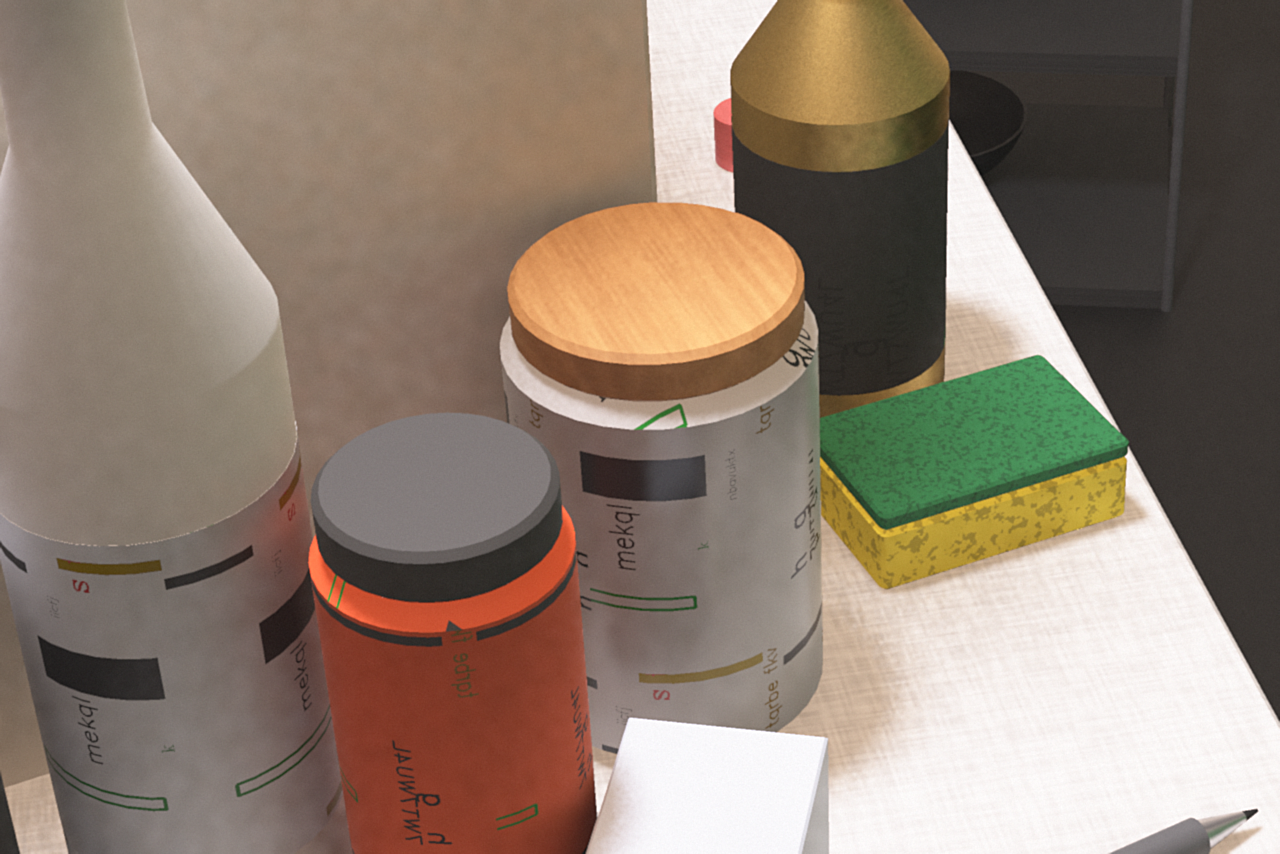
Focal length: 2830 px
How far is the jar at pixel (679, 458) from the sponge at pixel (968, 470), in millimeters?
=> About 155 millimetres.
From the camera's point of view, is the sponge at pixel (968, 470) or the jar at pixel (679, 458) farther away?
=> the sponge
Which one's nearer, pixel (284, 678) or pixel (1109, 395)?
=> Pixel (284, 678) is in front.
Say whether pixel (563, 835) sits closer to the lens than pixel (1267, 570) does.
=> yep
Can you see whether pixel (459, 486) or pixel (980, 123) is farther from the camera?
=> It's pixel (980, 123).
